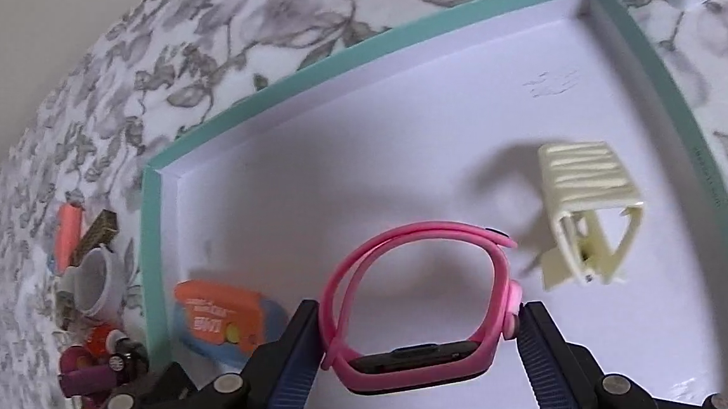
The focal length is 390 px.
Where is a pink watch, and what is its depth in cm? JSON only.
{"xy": [422, 366], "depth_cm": 10.8}
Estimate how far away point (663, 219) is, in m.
0.148
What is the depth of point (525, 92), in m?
0.182
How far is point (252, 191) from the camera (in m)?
0.212
